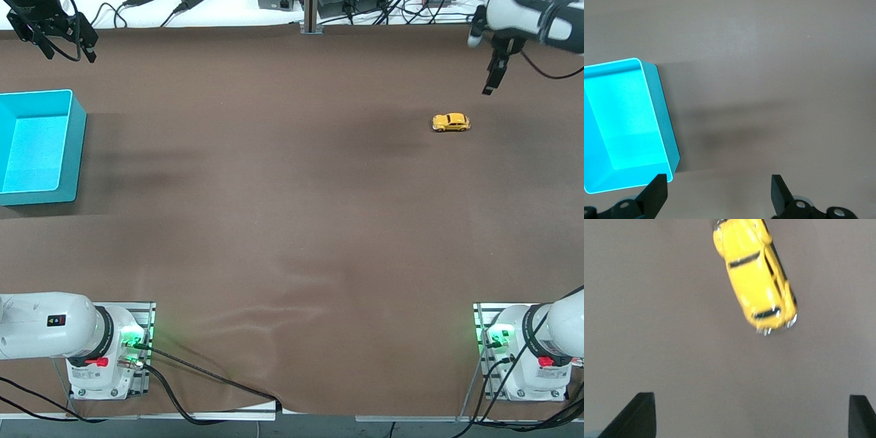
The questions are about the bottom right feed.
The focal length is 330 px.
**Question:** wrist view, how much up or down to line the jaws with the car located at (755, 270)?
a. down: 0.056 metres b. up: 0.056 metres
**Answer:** b.

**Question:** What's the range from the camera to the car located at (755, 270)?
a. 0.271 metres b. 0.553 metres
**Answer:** a.

